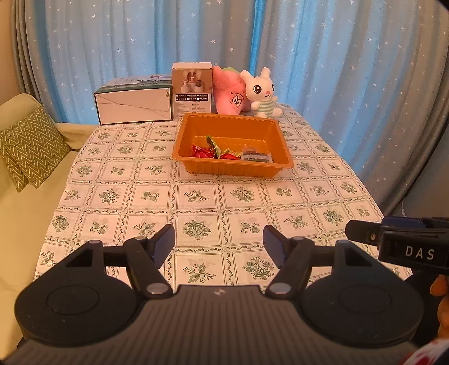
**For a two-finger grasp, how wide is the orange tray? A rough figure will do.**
The physical width of the orange tray comes out to 276 millimetres.

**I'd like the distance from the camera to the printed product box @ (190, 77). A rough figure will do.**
Measured from the camera, the printed product box @ (190, 77) is 630 millimetres away.

